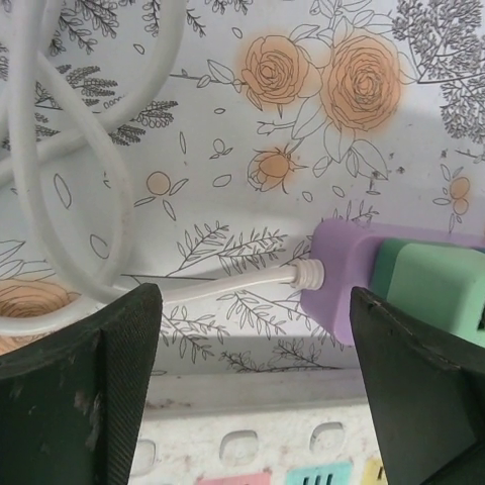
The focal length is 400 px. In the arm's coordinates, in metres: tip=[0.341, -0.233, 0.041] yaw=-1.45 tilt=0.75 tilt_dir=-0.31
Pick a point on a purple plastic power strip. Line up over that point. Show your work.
Purple plastic power strip: pixel (335, 288)
Where the gripper would land: (231, 274)
Error right in the picture ≈ 0.035 m
Error up in the picture ≈ -0.002 m
Picture right, in the arm's axes = (cos(yaw), sin(yaw)) = (cos(-1.45), sin(-1.45)) = (0.121, -0.993)
Picture up, in the arm's axes = (-sin(yaw), cos(yaw)) = (0.993, 0.121)
Move = error right × picture right + error up × picture up = 0.035 × (0.121, -0.993) + (-0.002) × (0.993, 0.121) = (0.002, -0.035) m
New position = tip + move = (0.341, -0.233) + (0.002, -0.035) = (0.343, -0.268) m
Length of the move = √(0.002² + (-0.035)²) = 0.035 m
Already lined up (within 0.02 m)? 0.035 ≥ 0.02, so no
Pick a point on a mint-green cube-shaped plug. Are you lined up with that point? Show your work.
Mint-green cube-shaped plug: pixel (457, 293)
Where the gripper would land: (231, 274)
Error right in the picture ≈ 0.048 m
Error up in the picture ≈ 0.009 m, ignoring height (the point only appears below the landing spot because of the viewpoint)
Picture right, in the arm's axes = (cos(yaw), sin(yaw)) = (cos(-1.45), sin(-1.45)) = (0.121, -0.993)
Picture up, in the arm's axes = (-sin(yaw), cos(yaw)) = (0.993, 0.121)
Move = error right × picture right + error up × picture up = 0.048 × (0.121, -0.993) + 0.009 × (0.993, 0.121) = (0.015, -0.047) m
New position = tip + move = (0.341, -0.233) + (0.015, -0.047) = (0.356, -0.280) m
Length of the move = √(0.015² + (-0.047)²) = 0.049 m
Lined up (within 0.02 m)? 0.049 ≥ 0.02, so no
